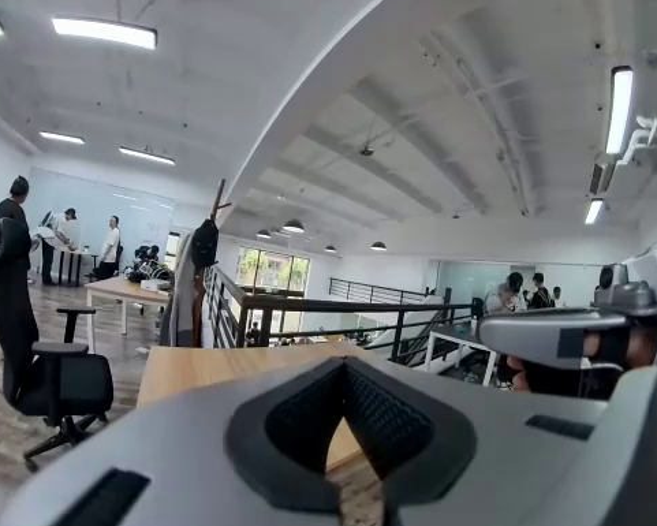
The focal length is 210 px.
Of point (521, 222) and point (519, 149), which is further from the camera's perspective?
point (521, 222)

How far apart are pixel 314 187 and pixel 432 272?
451.6cm

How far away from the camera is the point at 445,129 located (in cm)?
251.7

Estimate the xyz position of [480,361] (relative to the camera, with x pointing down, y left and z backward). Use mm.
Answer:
(1651, -2469, -2705)

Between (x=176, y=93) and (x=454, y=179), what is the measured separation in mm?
5328

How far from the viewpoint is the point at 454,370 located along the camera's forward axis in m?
2.514

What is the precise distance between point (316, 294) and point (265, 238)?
8.903 ft

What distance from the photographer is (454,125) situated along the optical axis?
237.4 centimetres

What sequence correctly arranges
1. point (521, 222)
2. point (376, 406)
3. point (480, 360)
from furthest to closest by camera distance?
point (521, 222)
point (480, 360)
point (376, 406)

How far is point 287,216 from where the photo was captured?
7.264m

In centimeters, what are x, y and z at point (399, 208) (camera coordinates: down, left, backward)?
(-175.5, -226.4, -619.3)

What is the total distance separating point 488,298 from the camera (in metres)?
2.355

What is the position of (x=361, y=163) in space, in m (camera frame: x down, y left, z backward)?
(-2.115, -0.678, -4.030)

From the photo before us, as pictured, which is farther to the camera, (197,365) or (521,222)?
(521,222)

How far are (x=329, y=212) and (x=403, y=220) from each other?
8.310 feet

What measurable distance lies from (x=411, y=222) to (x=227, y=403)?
714.9 cm

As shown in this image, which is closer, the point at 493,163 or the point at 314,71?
the point at 314,71

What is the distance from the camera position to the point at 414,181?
4.554m

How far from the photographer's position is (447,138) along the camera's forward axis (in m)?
2.718

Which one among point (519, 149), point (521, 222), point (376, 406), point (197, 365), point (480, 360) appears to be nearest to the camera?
point (376, 406)

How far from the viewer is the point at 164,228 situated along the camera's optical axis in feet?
14.419

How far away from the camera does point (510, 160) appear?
7.365 feet

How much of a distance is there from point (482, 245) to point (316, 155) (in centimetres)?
504.1
